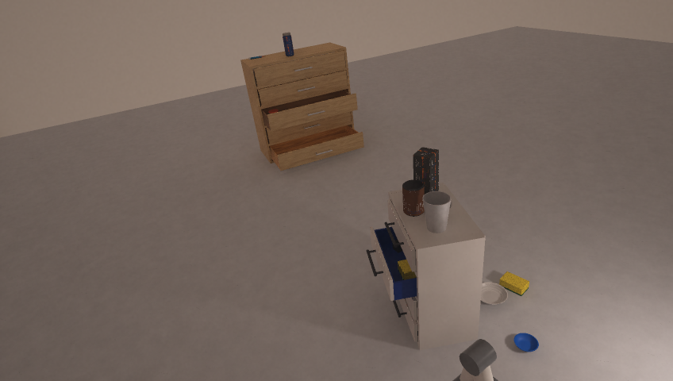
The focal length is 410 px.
how about the can at [413, 198], is it farther than 0.62 metres from the camera
Write 1 for yes and 0 for no.
Answer:
1
how about the bowl at [493, 293], is it farther than 3.1 metres from the camera
Write 1 for yes and 0 for no.
Answer:
0
how about the box at [427, 168], is it farther than 0.8 metres from the camera
Write 1 for yes and 0 for no.
Answer:
1
how about pixel [317, 201], is it farther than 6.3 metres from the camera
Write 1 for yes and 0 for no.
Answer:
0
how about pixel [486, 282], is it farther than 2 metres from the camera
Write 1 for yes and 0 for no.
Answer:
0
how about pixel [532, 348], is it farther than 3.5 metres from the camera
Write 1 for yes and 0 for no.
Answer:
0
